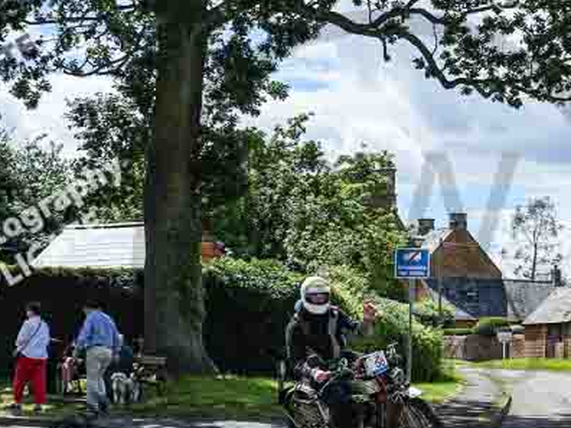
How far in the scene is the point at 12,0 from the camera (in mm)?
23935

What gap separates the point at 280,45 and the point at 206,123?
3.33m

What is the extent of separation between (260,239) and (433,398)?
31.0 metres

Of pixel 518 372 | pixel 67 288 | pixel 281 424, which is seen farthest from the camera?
pixel 518 372

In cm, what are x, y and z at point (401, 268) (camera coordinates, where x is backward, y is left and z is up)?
(-2374, -207, -98)

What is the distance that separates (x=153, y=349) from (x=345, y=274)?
20.6 metres

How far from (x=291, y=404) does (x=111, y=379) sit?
36.3ft

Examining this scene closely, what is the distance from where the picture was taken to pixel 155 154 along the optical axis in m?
26.5

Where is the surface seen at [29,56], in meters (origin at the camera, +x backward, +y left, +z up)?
(-26.82, 5.01, 3.08)

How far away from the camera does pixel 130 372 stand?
24.2 m

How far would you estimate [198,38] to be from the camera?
26.5 meters

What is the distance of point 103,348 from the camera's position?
2108cm

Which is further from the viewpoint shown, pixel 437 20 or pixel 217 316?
pixel 217 316

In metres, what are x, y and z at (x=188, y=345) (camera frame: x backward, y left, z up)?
(-26.59, 1.92, -2.60)

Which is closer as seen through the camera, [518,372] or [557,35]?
[557,35]

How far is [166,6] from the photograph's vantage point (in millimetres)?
25298

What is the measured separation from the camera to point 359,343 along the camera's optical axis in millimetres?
35266

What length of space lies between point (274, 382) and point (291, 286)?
19.6 ft

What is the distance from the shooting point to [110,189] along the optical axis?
102 ft

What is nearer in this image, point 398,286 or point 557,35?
point 557,35

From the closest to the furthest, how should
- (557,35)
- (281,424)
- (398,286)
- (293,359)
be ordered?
1. (293,359)
2. (281,424)
3. (557,35)
4. (398,286)

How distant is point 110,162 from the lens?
99.5 feet

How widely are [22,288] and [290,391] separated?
1750 cm
